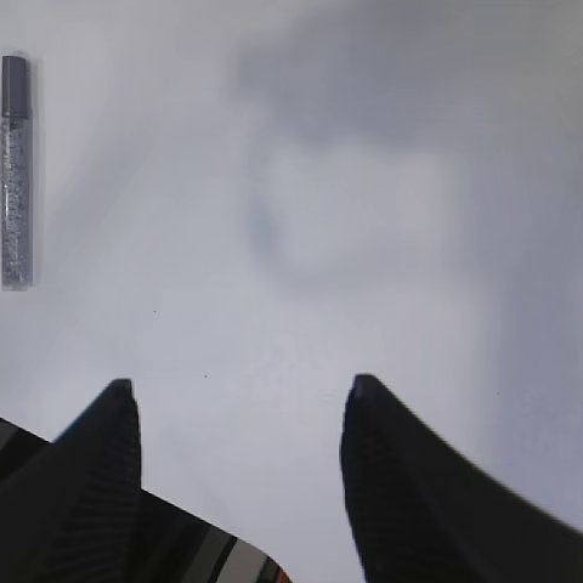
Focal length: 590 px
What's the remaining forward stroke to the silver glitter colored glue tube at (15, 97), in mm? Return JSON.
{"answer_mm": 247}
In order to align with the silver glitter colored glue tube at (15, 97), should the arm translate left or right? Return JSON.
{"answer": "left"}
